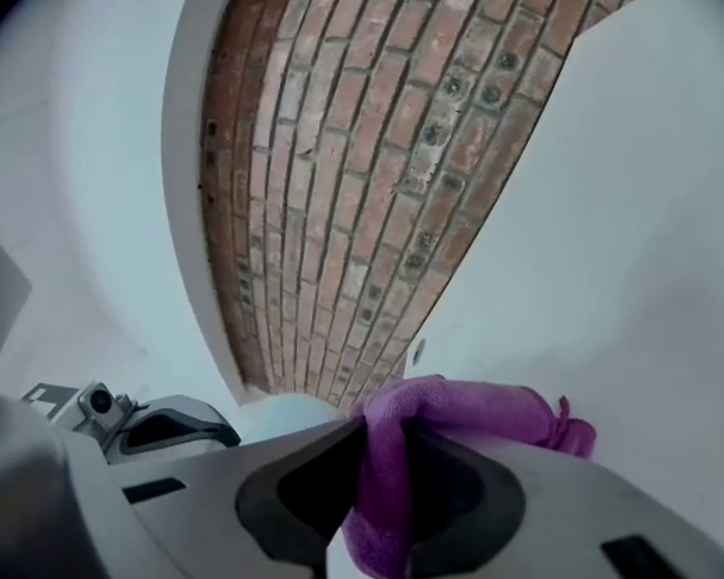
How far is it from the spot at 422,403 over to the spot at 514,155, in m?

0.427

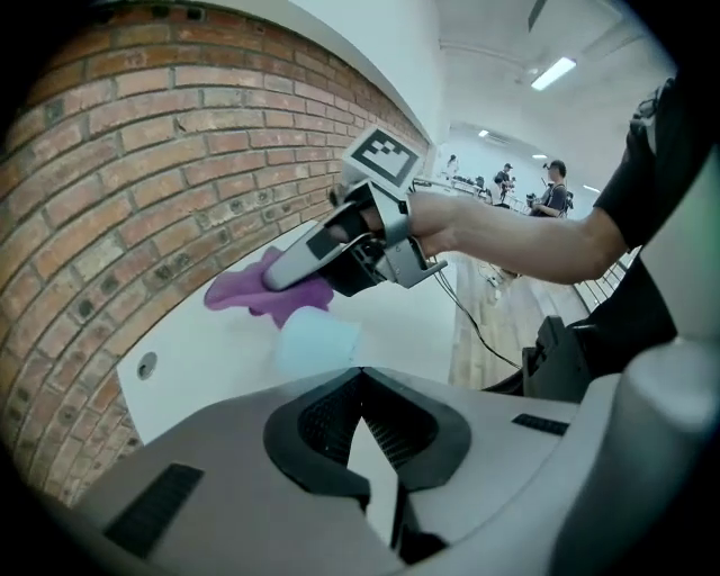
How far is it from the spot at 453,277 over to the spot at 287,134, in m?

0.704

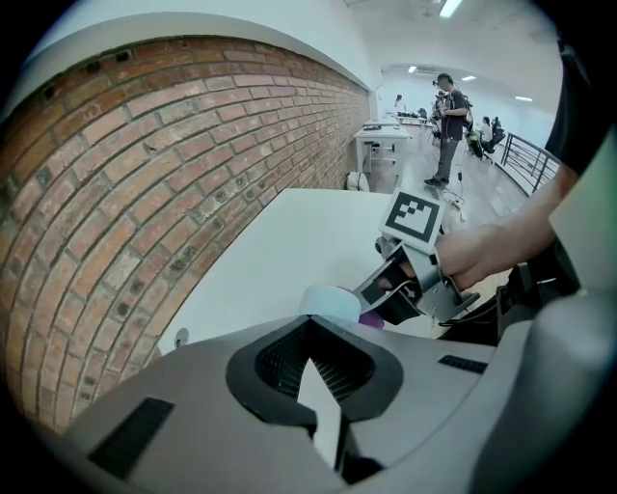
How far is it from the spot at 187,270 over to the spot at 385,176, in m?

2.690

